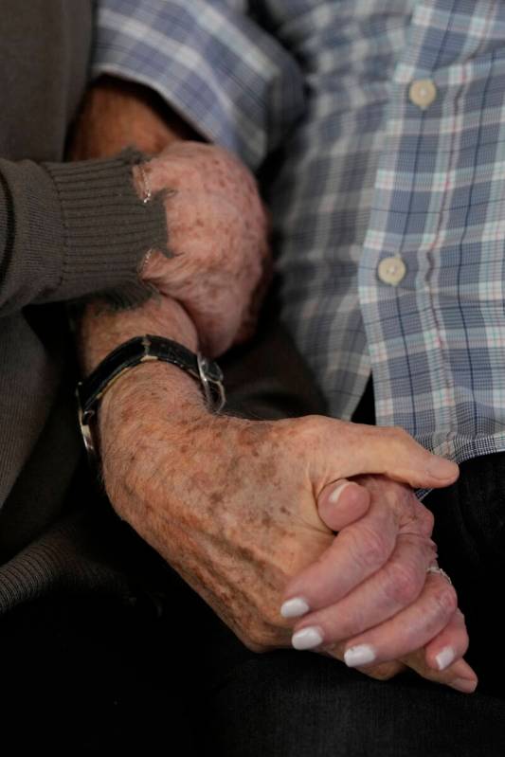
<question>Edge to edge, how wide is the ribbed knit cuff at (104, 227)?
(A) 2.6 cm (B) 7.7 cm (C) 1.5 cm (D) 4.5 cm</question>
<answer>B</answer>
